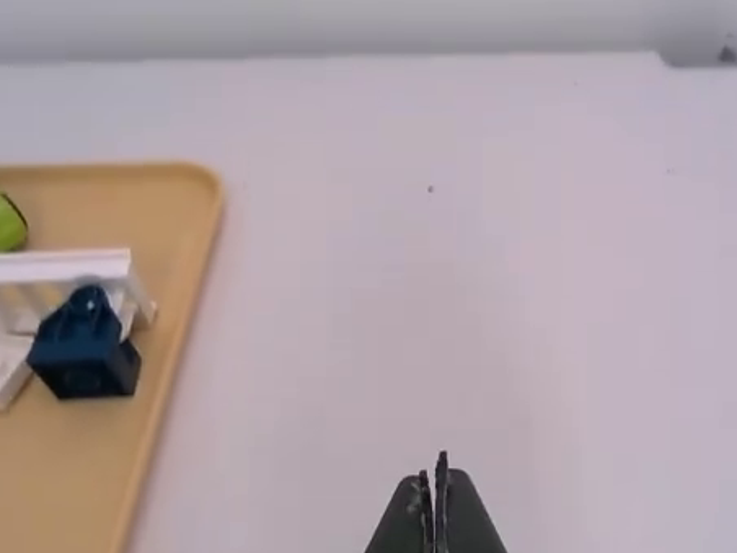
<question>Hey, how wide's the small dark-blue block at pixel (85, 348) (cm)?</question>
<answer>approximately 3.5 cm</answer>
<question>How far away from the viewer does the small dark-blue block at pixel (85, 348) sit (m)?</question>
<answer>approximately 0.250 m</answer>
